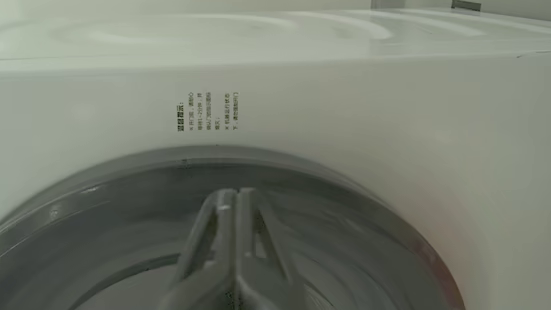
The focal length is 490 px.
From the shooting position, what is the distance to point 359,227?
0.398 meters

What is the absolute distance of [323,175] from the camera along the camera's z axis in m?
0.395

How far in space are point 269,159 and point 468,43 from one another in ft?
0.776

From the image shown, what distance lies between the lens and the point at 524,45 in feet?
1.537

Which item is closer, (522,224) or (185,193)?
(185,193)

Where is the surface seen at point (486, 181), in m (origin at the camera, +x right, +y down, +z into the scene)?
(0.196, 0.025, 0.467)

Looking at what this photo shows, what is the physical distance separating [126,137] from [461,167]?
296 millimetres

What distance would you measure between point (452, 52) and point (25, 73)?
345 millimetres

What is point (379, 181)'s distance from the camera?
43.9cm

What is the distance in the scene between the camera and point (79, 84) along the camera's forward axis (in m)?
0.366

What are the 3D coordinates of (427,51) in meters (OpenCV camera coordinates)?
(0.129, -0.088, 0.435)

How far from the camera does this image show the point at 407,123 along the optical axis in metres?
0.431

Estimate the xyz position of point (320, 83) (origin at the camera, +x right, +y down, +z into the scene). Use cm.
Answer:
(3.6, -5.7, 40.5)

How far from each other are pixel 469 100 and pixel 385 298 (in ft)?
0.618

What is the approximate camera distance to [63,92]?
36.4cm

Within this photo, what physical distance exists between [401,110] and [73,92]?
10.41 inches

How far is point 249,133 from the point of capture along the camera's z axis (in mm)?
403

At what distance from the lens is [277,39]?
0.496 meters

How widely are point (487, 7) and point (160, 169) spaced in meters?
0.683
